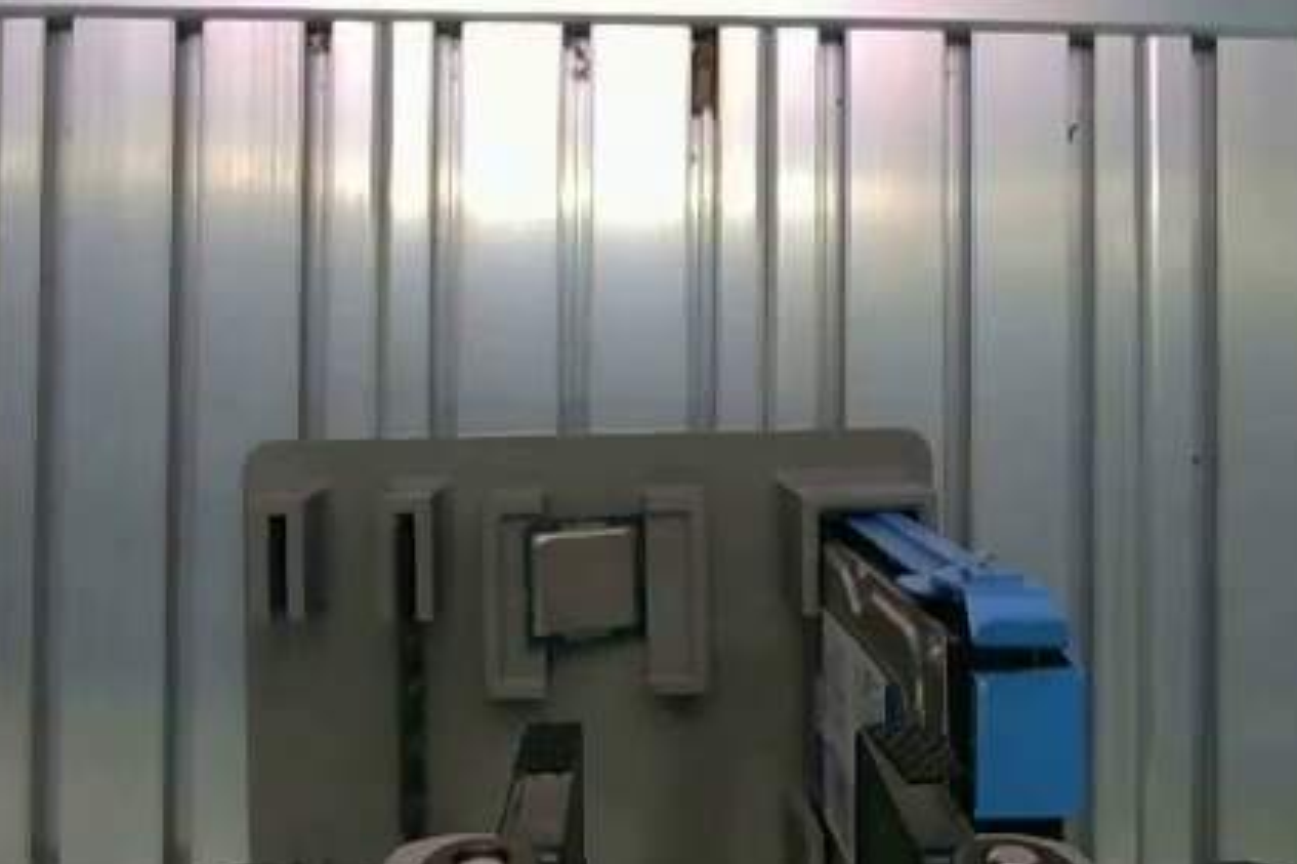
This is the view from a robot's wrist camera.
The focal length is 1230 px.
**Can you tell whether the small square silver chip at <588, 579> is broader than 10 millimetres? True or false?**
true

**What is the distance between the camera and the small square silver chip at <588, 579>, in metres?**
Depth: 0.358 metres.

